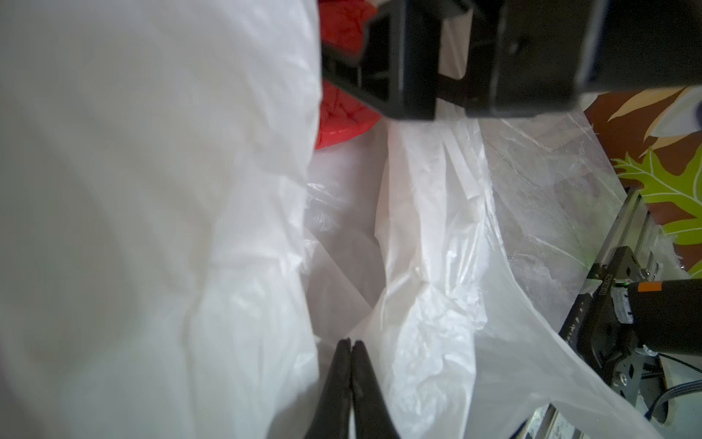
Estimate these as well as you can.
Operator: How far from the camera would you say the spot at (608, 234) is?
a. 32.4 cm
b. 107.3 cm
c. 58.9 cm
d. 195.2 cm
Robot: a
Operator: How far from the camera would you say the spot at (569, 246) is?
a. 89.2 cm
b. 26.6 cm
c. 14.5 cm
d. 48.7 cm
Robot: b
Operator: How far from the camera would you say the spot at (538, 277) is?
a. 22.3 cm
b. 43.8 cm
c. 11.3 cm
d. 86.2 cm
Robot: a
